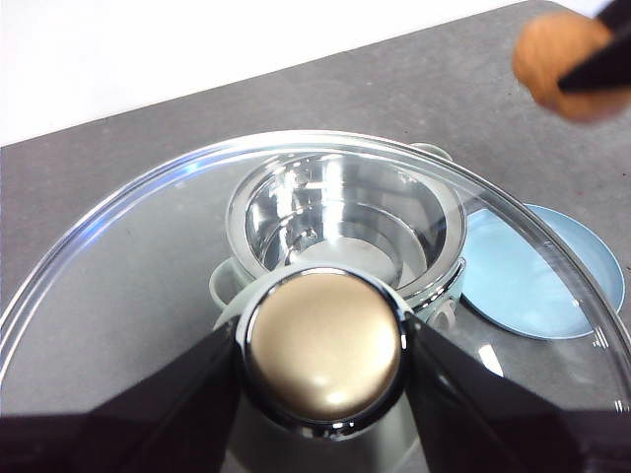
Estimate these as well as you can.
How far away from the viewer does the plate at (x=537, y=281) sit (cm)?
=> Roughly 54.0 cm.
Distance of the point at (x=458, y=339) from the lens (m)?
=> The camera is 0.497 m from the point at (x=458, y=339).
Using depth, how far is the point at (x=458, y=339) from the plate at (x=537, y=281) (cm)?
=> Somewhere around 13.0 cm.
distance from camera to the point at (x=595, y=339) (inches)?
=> Close to 6.7 in.
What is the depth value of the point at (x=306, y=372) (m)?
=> I'd say 0.103 m.
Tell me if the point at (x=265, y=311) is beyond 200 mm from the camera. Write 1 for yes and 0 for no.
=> 0
